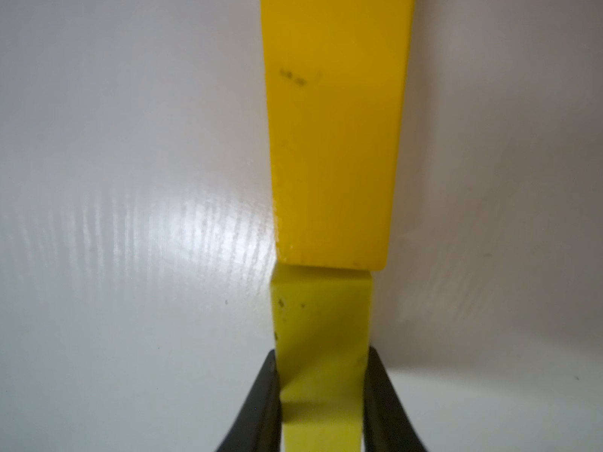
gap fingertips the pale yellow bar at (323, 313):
4cm
